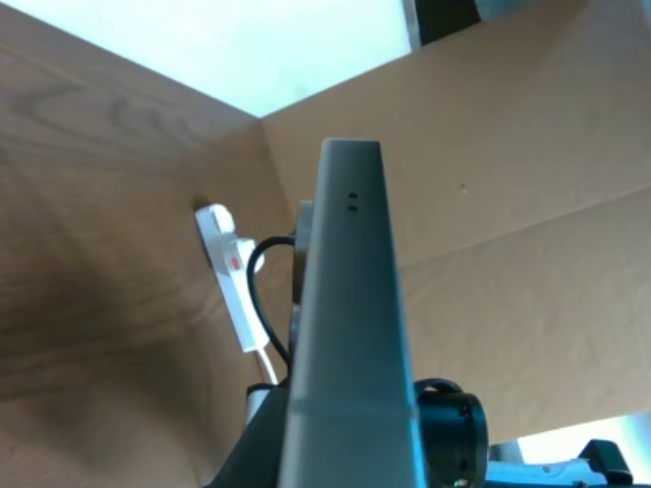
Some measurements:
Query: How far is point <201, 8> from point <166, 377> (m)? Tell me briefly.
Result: A straight line from point <201, 8> to point <166, 377> would be 0.425 metres long.
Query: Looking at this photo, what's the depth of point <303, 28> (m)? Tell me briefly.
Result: The distance between the lens and point <303, 28> is 0.742 metres.
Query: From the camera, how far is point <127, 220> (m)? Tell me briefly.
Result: In camera coordinates, point <127, 220> has a depth of 0.539 metres.
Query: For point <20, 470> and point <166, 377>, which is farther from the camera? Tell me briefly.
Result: Of point <20, 470> and point <166, 377>, the one with the larger depth is point <166, 377>.
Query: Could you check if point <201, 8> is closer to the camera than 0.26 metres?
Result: no
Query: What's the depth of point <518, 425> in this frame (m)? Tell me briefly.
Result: The depth of point <518, 425> is 0.992 metres.
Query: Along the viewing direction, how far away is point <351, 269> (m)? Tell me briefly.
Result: The depth of point <351, 269> is 0.092 metres.
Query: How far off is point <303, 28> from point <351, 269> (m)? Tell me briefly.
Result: The vector from point <351, 269> to point <303, 28> has a length of 0.728 metres.
